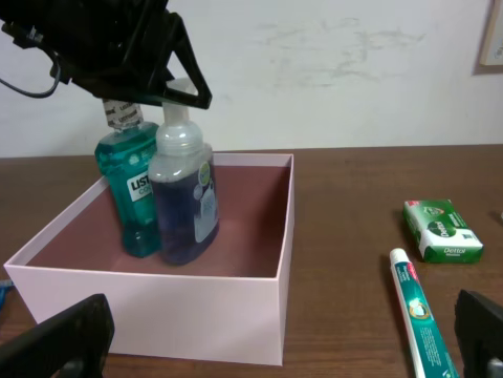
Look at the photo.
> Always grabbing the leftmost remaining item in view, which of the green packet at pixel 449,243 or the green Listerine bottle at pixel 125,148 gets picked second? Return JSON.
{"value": "the green packet"}
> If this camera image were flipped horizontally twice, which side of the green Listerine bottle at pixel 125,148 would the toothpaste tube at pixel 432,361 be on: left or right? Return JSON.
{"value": "right"}
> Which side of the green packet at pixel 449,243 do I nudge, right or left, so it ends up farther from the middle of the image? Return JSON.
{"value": "left"}
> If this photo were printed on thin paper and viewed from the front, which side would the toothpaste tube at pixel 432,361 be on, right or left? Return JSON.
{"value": "right"}
